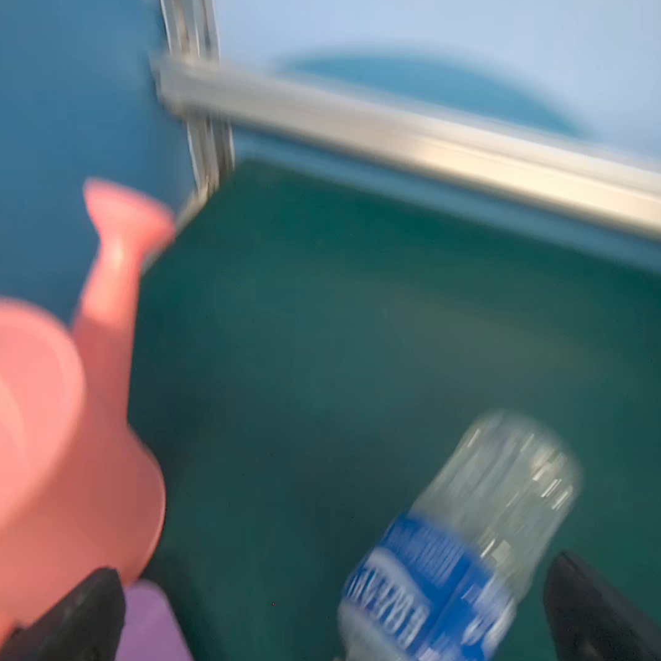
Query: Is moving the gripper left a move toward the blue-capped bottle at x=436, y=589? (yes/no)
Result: No
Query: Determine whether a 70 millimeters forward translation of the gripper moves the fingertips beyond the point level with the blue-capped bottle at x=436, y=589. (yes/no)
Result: Yes
